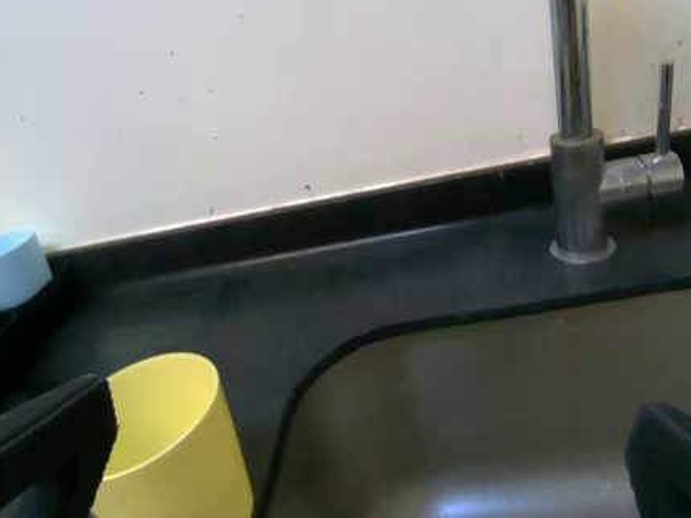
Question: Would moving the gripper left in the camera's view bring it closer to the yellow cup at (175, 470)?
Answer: yes

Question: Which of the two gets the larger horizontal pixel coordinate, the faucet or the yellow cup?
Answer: the faucet

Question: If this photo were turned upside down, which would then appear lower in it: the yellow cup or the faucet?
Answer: the faucet

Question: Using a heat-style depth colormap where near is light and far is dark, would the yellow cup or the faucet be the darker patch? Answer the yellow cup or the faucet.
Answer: the faucet

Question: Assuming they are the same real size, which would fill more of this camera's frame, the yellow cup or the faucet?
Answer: the yellow cup

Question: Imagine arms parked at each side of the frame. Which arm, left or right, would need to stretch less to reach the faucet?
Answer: right

